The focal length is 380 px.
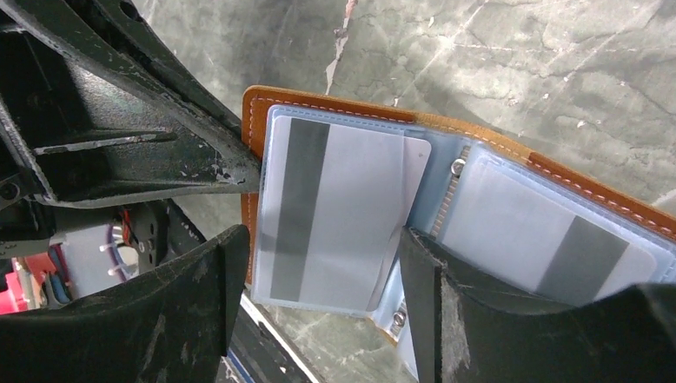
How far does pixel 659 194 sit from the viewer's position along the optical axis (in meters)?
0.099

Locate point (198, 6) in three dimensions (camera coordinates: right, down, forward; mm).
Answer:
(-88, -116, 234)

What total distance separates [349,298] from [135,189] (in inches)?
3.75

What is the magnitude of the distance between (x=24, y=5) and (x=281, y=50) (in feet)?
0.340

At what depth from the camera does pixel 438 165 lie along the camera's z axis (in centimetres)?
12.7

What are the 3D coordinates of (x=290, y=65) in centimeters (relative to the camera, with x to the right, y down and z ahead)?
(-2.4, -6.3, 18.6)

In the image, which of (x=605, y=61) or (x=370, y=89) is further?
(x=370, y=89)

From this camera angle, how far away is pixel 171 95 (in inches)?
5.07

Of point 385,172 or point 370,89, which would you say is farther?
point 370,89

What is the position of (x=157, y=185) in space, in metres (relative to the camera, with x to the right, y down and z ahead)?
(-0.070, -0.002, 0.145)

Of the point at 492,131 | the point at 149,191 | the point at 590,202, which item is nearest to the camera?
the point at 590,202

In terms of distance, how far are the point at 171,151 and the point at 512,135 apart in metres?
0.119

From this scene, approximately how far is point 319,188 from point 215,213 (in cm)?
15.8

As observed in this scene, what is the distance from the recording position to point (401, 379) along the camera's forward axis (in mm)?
175

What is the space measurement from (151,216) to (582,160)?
318mm

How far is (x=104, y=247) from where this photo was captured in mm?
446

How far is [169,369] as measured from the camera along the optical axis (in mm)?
81

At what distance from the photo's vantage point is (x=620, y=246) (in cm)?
9.4

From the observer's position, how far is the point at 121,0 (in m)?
0.140

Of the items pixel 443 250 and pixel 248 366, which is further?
pixel 248 366

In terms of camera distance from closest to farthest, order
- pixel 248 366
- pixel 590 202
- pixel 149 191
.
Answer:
pixel 590 202
pixel 149 191
pixel 248 366

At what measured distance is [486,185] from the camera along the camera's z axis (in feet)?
0.376

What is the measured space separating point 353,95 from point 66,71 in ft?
0.349
